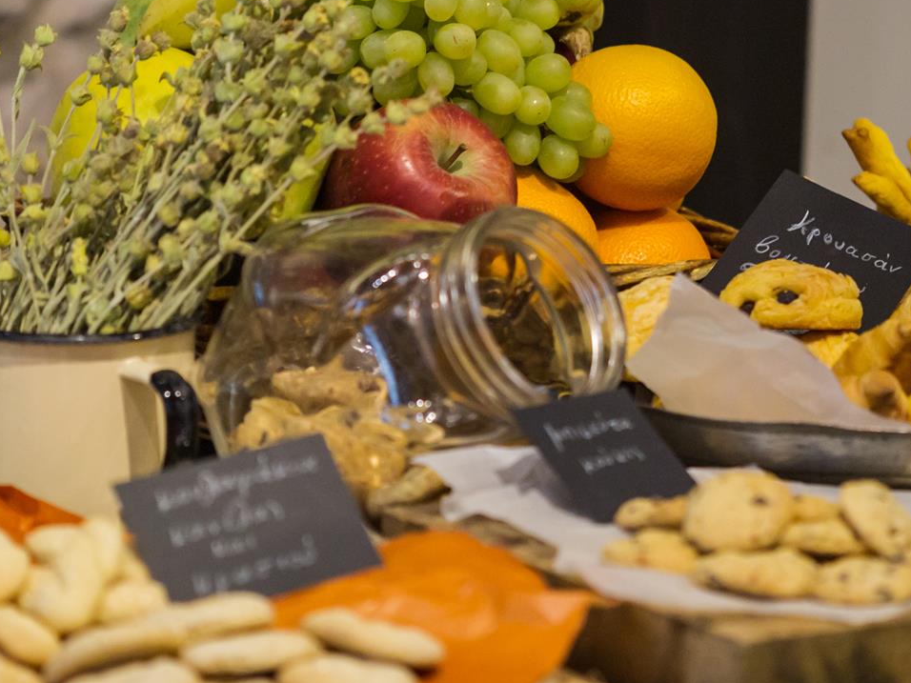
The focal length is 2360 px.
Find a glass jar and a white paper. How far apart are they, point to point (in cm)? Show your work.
Glass jar: at (421, 315), depth ≈ 125.4 cm
White paper: at (584, 542), depth ≈ 115.2 cm
Gap in the image plane ≈ 13.6 cm
Depth gap = 125.4 - 115.2 = 10.2 cm
Distance = √(gap in the image plane² + depth gap²) = √(13.6² + 10.2²) = 17.0 cm
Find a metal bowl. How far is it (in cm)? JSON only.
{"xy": [892, 446], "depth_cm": 121.5}
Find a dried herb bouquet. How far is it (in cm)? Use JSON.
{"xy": [161, 161], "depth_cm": 136.4}
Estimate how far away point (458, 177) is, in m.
1.439
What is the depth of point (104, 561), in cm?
108.8
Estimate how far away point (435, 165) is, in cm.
144.2
